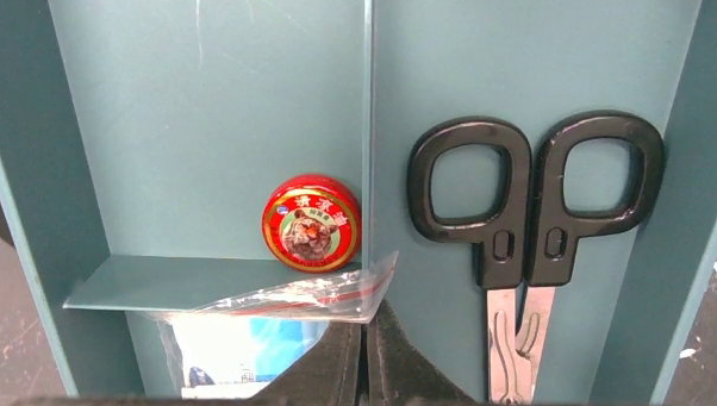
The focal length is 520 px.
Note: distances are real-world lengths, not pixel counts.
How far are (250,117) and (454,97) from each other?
0.167 ft

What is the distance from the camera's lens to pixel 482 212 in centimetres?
13.8

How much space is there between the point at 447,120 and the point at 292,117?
39mm

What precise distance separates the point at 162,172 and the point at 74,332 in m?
0.047

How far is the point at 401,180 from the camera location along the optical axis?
0.136 m

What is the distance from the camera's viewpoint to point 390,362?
0.091 meters

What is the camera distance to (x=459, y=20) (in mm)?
125

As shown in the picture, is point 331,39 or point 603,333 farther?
point 603,333

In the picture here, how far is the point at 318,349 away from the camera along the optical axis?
3.88 inches

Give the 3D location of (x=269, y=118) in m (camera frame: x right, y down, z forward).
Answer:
(-0.022, -0.021, 0.131)

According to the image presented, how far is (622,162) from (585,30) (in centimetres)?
3.5

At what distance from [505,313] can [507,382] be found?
0.96 inches

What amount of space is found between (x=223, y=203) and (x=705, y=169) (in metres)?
0.117

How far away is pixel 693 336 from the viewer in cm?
30.9

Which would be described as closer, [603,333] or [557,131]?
[557,131]

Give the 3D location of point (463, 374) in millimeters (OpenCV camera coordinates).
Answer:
(33, 53, 156)

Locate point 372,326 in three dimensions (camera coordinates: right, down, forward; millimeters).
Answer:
(3, 28, 114)

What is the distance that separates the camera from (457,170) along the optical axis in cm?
13.6

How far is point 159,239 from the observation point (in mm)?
144

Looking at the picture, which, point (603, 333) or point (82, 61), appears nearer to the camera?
point (82, 61)

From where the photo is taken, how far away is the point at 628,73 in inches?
4.96
